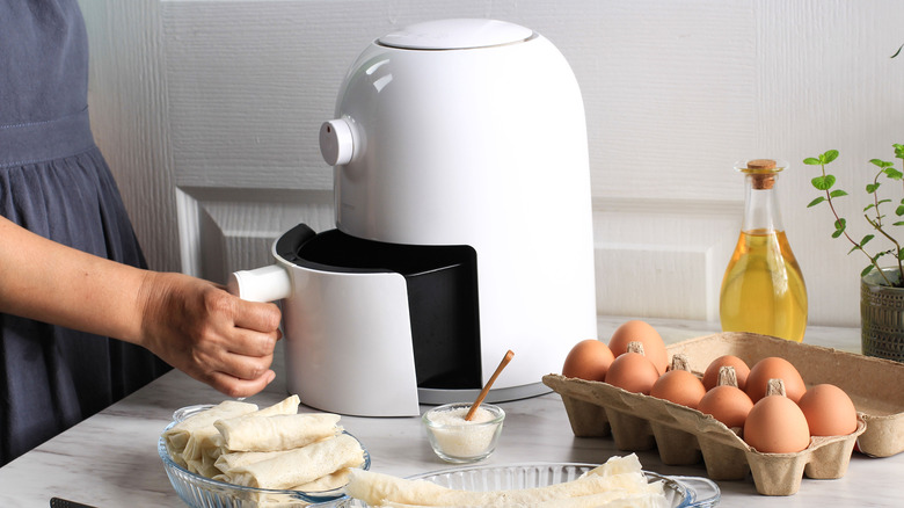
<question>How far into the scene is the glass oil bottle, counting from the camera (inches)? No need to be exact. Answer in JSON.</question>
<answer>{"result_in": 47}</answer>
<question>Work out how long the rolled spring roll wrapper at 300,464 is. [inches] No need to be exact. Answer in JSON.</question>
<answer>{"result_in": 4}</answer>
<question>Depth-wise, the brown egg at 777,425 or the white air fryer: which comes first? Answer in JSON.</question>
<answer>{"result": "brown egg"}</answer>
